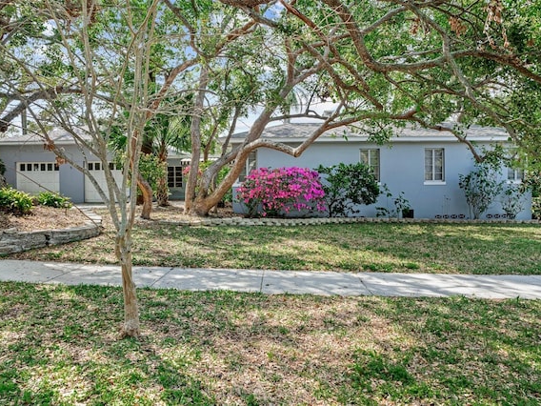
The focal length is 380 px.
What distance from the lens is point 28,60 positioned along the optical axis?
9.29m

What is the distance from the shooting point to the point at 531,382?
10.6 ft

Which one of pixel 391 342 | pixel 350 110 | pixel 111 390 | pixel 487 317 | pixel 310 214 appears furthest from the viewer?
pixel 310 214

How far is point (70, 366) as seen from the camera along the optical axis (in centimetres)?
325

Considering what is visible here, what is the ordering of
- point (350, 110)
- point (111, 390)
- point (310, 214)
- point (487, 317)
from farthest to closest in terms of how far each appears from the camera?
point (310, 214)
point (350, 110)
point (487, 317)
point (111, 390)

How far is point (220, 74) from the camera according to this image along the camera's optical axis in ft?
25.8

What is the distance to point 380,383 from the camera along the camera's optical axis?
3144 millimetres

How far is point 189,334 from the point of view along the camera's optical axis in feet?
13.1

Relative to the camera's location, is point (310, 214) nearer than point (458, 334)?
No

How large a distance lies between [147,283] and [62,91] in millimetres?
4629

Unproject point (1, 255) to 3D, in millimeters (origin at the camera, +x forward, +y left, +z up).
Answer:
(7368, 5179, -1017)

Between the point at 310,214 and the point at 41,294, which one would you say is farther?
the point at 310,214

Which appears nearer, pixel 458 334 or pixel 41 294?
pixel 458 334

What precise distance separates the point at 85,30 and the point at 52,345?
2.86 metres

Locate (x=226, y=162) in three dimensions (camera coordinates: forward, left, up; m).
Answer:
(14.02, 1.62, 1.48)

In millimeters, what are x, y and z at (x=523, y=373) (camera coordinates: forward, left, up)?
(3378, -2209, -1485)

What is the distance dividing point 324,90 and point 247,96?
288cm

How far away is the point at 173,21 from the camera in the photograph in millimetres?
8702

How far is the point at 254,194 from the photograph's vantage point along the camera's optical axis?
13.7 metres

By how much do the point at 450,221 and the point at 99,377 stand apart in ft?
47.7

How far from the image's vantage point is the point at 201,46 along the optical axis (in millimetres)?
8122

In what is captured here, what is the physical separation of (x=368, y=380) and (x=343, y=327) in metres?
1.09

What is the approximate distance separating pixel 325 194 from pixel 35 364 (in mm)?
12387
